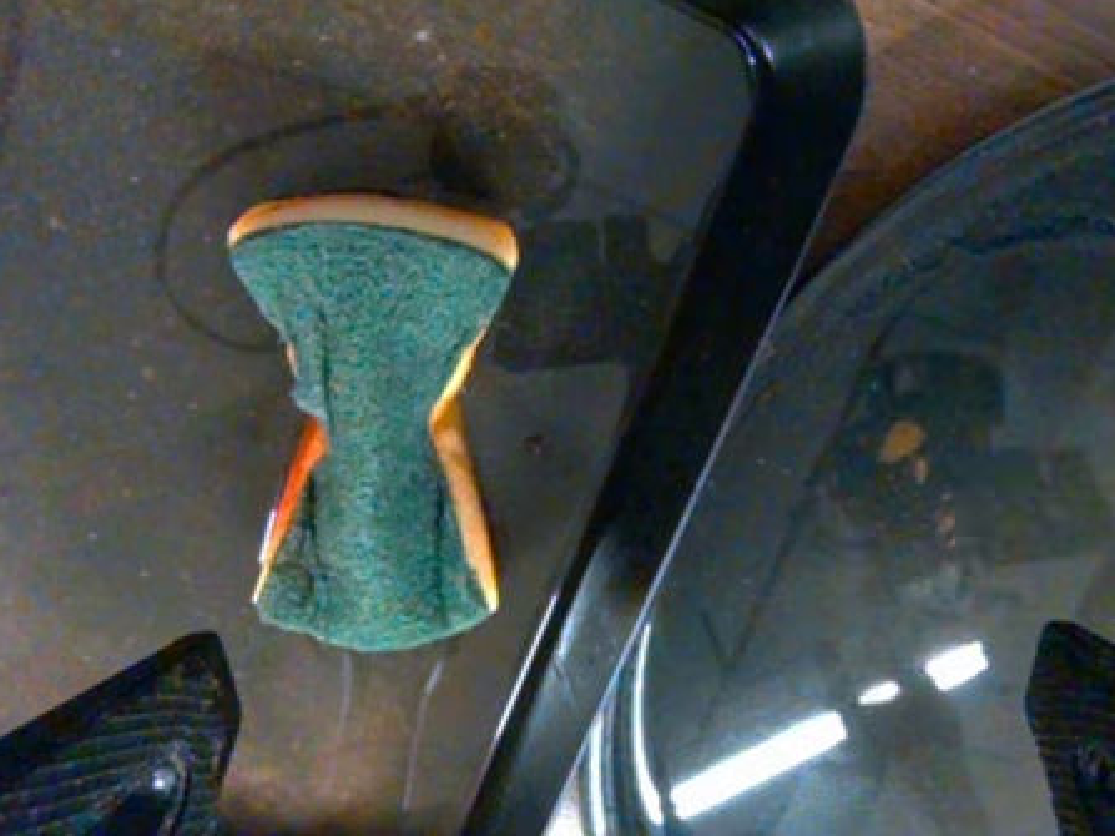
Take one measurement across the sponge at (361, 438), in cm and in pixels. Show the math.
True size ≈ 9.5 cm
Edges: (348, 646), (377, 195)
Size in the image = √((377 − 348)² + (646 − 195)²) = 452 px
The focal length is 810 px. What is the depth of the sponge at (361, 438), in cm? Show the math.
Distance from the camera = focal length × true size ÷ size in the image = 810 × 9.5 ÷ 452 = 17.0 cm
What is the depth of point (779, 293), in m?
0.180
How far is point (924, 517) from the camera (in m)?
0.231
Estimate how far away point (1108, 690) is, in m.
0.080
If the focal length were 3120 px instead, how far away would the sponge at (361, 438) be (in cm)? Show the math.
Distance from the camera = focal length × true size ÷ size in the image = 3120 × 9.5 ÷ 452 = 65.6 cm
